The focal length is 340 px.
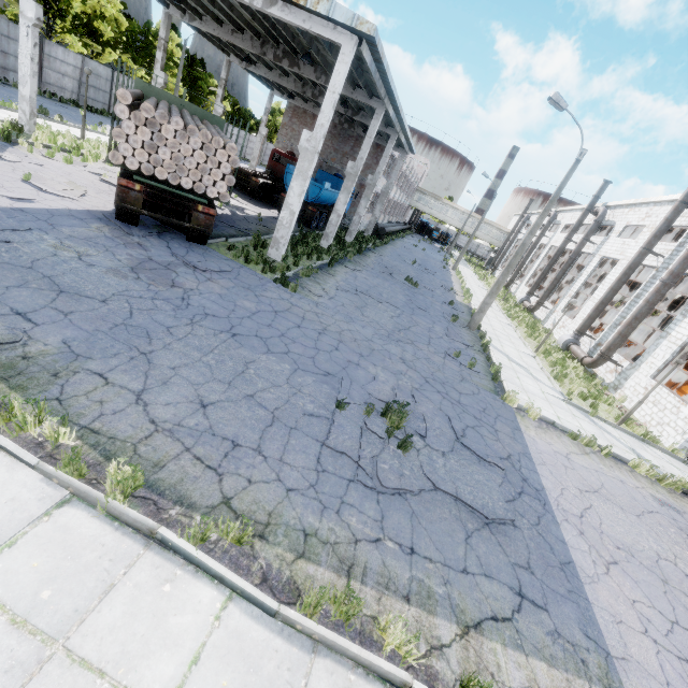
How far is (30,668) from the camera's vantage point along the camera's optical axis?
2.60 m

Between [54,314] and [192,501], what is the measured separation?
14.6ft

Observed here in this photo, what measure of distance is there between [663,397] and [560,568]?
1467 centimetres

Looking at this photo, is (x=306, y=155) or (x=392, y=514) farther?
(x=306, y=155)

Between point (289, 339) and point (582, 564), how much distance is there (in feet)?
24.4

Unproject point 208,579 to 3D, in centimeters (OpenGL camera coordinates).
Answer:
(-141, -244, -356)

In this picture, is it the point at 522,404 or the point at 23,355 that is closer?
the point at 23,355

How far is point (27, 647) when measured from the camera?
8.80ft

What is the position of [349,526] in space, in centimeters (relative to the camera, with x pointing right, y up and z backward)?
(8, -255, -482)

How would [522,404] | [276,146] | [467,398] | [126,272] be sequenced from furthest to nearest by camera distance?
[276,146] > [522,404] > [467,398] > [126,272]

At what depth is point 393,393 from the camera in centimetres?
855

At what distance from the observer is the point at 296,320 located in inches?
393

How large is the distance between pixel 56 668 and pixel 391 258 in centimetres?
2803

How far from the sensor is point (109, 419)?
4695 mm

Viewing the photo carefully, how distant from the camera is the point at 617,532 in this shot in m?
7.42

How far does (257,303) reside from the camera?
32.5 ft

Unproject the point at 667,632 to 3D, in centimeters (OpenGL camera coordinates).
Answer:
(520, -465, -554)

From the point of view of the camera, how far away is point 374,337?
11.5 meters

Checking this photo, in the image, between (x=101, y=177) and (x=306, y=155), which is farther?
(x=101, y=177)

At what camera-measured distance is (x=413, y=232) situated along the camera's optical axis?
2680 inches

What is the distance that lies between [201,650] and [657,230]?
90.1 ft

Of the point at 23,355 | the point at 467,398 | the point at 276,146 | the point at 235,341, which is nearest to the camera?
the point at 23,355

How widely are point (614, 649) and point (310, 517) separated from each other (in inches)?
185
